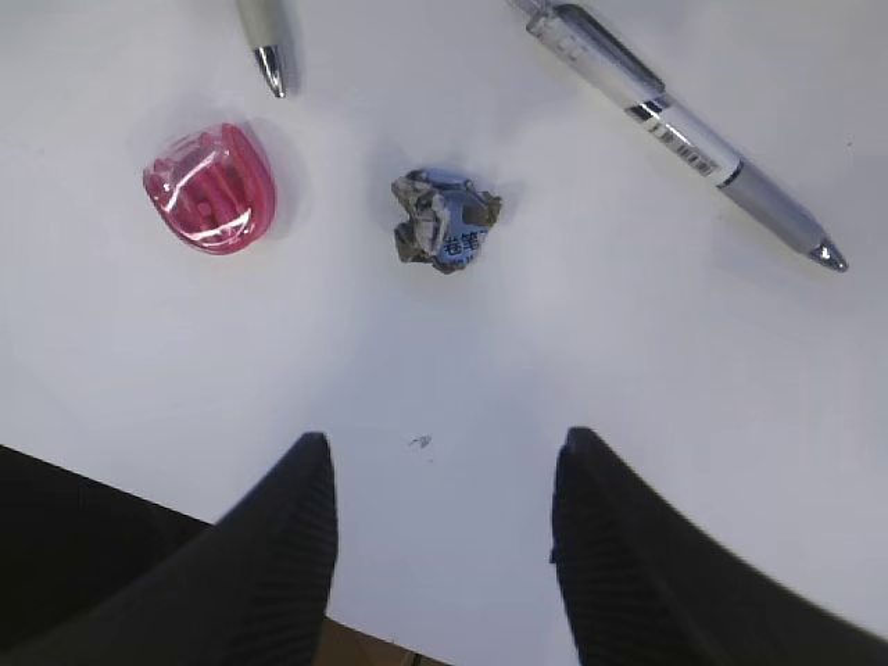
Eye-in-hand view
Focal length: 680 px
Is the robot's tool lined up with the translucent pink plastic sharpener, allowing 5.1 cm of error? Answer yes or no. no
